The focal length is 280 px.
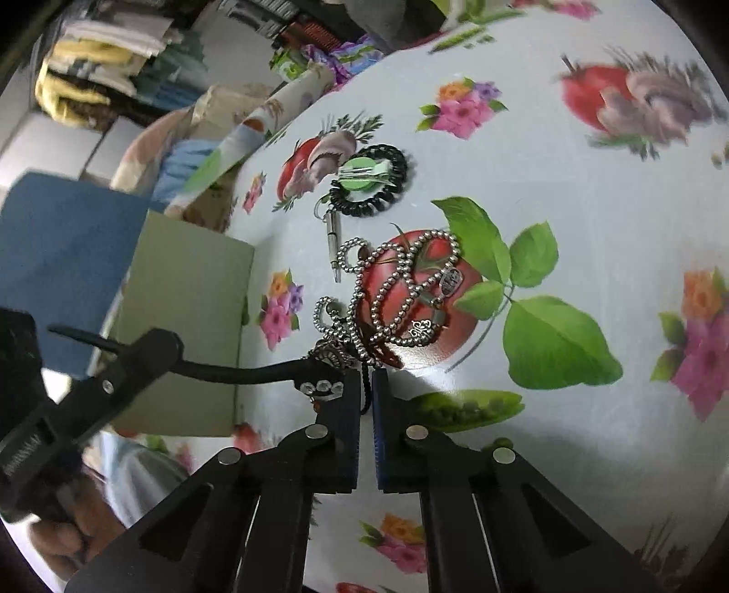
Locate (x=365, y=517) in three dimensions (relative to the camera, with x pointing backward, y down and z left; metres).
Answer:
(-0.118, 0.113, -0.002)

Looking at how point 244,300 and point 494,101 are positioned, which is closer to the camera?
point 494,101

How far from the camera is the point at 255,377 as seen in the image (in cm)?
12.2

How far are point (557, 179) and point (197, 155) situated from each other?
2.103ft

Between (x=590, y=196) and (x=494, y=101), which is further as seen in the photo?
(x=494, y=101)

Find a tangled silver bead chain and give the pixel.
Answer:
(397, 292)

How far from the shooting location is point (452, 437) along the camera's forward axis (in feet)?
0.329

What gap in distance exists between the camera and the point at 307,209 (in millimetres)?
196

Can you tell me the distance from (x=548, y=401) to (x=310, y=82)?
25.58 inches

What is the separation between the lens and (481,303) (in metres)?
0.107

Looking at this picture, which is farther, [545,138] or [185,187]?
[185,187]

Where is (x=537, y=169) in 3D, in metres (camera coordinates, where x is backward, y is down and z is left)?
(-0.098, -0.061, -0.080)

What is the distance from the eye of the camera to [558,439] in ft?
0.243

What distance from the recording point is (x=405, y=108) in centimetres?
15.6

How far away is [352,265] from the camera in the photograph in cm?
15.6

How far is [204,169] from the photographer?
0.341m

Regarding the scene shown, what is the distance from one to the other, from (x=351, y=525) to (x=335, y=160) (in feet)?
0.796

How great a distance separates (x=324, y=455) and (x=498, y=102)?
183 mm

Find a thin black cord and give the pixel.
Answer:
[367, 399]
